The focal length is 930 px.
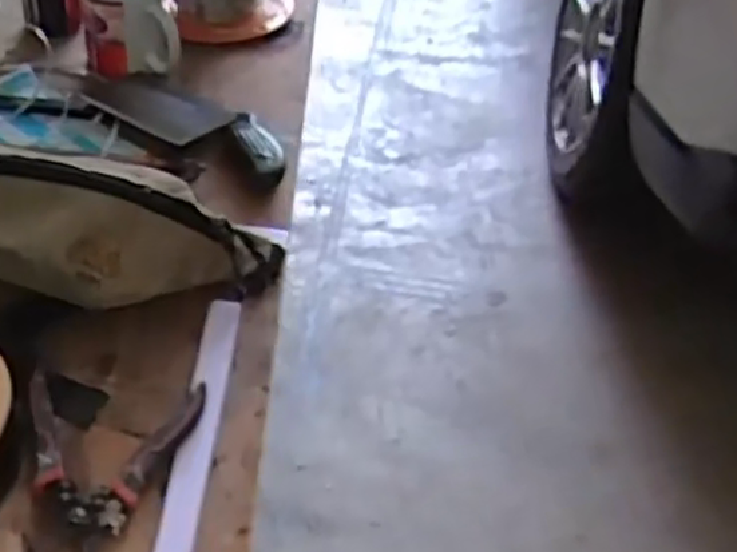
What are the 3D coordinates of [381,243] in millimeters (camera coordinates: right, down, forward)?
(23, -69, 1972)

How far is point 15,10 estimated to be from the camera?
37.70 inches

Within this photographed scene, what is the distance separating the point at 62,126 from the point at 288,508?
82.7cm

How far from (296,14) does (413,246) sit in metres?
0.99

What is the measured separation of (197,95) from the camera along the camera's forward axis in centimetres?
89.1

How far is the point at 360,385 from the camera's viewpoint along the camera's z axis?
5.510ft

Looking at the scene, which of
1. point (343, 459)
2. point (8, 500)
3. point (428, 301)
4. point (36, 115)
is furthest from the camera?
point (428, 301)

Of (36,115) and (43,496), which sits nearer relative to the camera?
(43,496)

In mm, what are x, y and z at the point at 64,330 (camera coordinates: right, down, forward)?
(-223, 41, 659)

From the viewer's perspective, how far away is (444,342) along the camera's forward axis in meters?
1.79

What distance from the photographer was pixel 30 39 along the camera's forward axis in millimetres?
908

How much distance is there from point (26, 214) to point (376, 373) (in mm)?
1123

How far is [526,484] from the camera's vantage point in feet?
5.21

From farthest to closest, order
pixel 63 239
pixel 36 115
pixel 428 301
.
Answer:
1. pixel 428 301
2. pixel 36 115
3. pixel 63 239

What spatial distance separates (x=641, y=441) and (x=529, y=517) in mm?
292

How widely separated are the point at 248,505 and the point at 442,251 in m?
1.43

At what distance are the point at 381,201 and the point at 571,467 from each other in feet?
2.38

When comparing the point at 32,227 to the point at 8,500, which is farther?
the point at 32,227

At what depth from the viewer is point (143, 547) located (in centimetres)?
55.2

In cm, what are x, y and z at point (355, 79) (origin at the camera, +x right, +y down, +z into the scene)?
(-3.9, -52.8, 249.1)

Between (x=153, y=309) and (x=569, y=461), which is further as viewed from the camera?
(x=569, y=461)

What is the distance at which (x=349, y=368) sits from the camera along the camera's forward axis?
1701 millimetres

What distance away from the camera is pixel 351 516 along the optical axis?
148.5 cm
